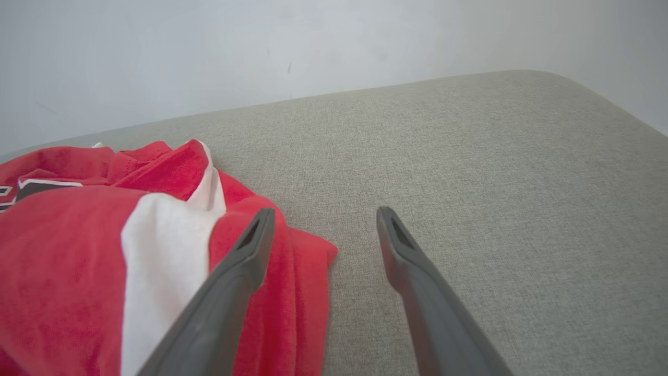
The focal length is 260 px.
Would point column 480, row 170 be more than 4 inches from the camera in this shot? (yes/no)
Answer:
Yes
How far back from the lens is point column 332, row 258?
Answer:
Approx. 6.5 inches
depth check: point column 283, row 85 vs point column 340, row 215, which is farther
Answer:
Point column 283, row 85
